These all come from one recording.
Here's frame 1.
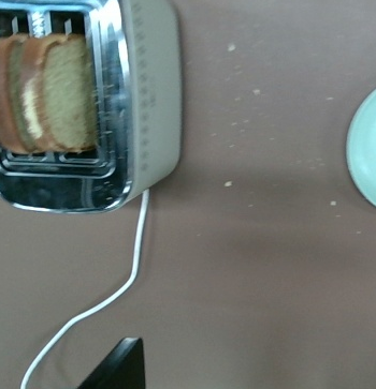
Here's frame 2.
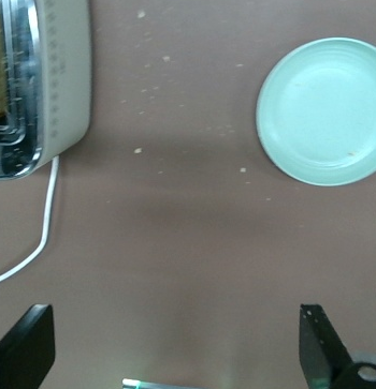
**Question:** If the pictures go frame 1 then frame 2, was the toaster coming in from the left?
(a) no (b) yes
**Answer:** (a) no

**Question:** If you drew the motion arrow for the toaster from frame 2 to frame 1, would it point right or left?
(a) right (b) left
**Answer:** (a) right

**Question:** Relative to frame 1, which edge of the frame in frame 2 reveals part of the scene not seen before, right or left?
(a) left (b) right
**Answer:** (b) right

